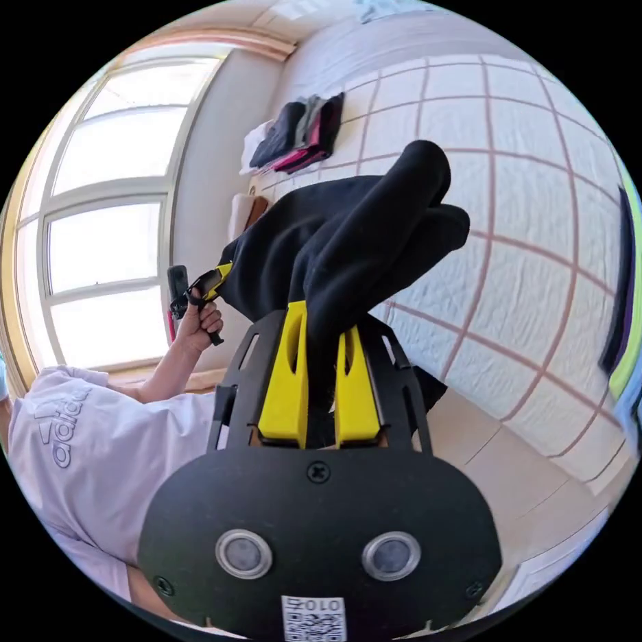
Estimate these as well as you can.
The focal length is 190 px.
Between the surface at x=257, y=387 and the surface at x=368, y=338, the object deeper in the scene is the surface at x=368, y=338.
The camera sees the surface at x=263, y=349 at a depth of 9 cm.
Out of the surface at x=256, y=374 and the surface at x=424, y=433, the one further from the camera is the surface at x=256, y=374.
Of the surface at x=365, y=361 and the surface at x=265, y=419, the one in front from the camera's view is the surface at x=265, y=419.
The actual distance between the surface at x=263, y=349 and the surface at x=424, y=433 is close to 8 cm.
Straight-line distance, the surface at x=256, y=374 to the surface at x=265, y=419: 2 cm.
